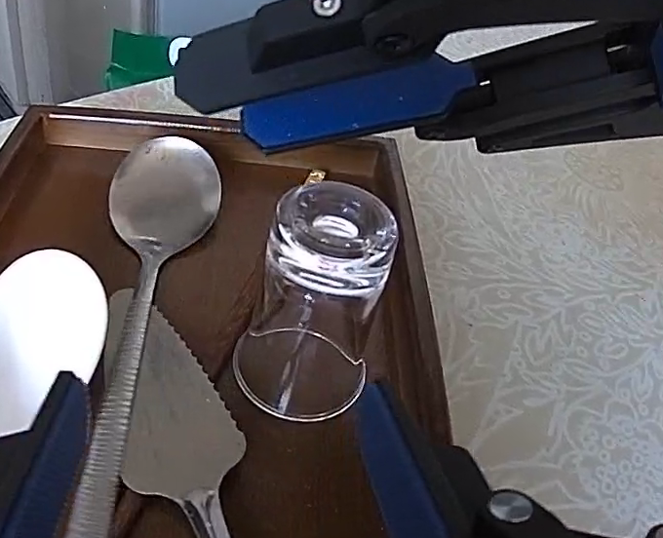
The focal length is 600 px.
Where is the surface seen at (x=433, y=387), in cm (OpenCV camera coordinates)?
(3.2, 3.6, 17.9)

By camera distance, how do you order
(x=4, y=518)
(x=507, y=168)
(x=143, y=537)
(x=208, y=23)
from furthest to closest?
(x=208, y=23) > (x=507, y=168) > (x=143, y=537) > (x=4, y=518)

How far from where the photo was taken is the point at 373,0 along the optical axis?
96 mm

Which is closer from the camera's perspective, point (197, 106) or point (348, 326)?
point (197, 106)

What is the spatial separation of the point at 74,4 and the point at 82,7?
2.9 cm

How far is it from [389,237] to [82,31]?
0.936 meters

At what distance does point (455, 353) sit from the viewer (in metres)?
0.226

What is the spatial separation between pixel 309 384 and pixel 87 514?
0.074 metres

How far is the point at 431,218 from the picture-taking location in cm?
28.2

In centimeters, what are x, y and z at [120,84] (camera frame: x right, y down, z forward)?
(-29.2, -26.1, 77.7)

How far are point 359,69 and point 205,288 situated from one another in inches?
4.84

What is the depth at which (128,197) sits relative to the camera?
223mm

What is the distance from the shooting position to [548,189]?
322 millimetres

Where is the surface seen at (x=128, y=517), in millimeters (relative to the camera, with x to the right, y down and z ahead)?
(-52, 68, 146)

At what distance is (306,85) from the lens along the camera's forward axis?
0.113 metres

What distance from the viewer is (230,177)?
10.24 inches

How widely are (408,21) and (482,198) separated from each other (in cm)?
21.5

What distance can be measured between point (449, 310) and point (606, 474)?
0.092 meters

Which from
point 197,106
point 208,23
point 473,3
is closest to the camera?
point 473,3

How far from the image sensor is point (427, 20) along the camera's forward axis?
0.321 ft

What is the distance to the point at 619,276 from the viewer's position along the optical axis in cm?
27.8

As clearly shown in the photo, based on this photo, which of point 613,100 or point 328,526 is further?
point 328,526

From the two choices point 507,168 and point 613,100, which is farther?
point 507,168
